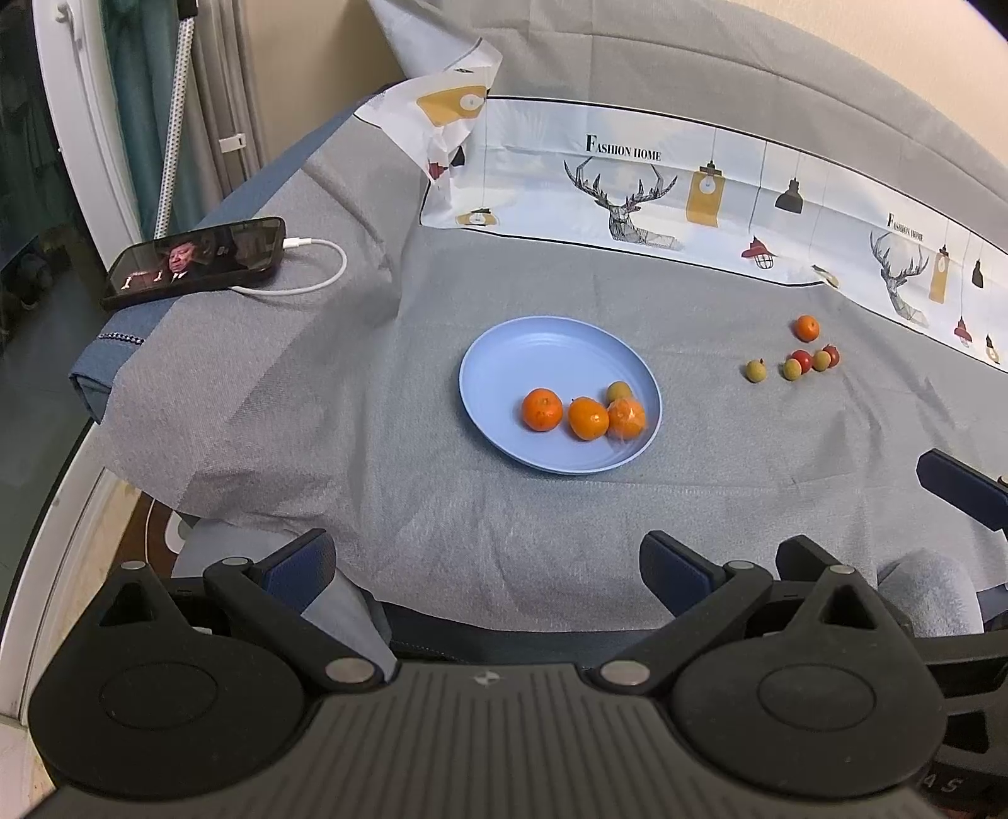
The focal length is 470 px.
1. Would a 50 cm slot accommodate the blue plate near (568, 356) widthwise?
yes
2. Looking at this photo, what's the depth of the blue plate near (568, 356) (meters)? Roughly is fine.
The depth is 0.48 m.
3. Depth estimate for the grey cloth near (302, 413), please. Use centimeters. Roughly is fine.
31 cm or so.
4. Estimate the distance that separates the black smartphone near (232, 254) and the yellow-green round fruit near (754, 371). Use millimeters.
~543 mm
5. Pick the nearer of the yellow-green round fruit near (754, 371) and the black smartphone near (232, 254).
Looks like the black smartphone.
